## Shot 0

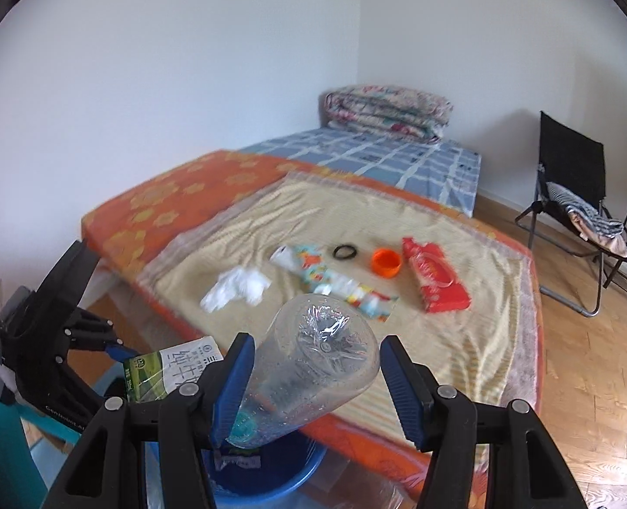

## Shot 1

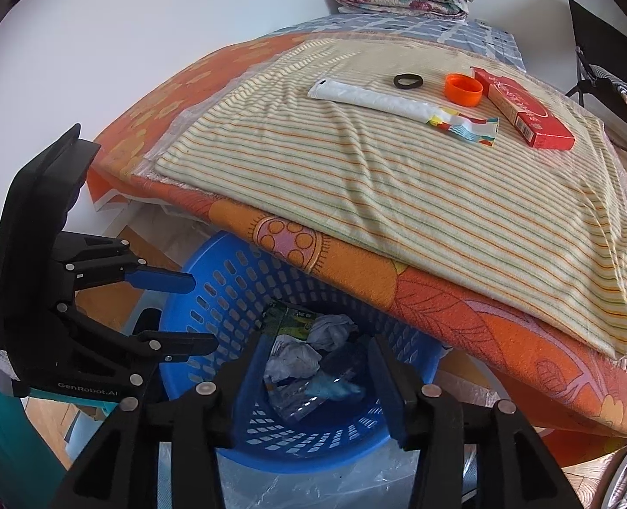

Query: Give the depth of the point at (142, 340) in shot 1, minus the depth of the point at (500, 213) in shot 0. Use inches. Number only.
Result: -51.0
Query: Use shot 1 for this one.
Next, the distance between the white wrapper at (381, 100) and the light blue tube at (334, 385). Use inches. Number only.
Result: 14.9
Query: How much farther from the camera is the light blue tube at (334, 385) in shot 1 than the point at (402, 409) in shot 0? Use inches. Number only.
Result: 11.3
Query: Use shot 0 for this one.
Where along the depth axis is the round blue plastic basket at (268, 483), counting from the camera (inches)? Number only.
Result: 14.2
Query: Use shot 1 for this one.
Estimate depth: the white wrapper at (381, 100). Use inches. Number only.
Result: 9.2
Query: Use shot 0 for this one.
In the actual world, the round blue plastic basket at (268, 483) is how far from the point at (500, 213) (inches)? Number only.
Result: 71.4
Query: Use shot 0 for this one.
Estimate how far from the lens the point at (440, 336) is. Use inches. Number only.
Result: 12.7
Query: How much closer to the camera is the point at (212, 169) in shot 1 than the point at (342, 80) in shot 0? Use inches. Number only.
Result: 52.5
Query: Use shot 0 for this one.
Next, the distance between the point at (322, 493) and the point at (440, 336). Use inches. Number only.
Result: 15.2
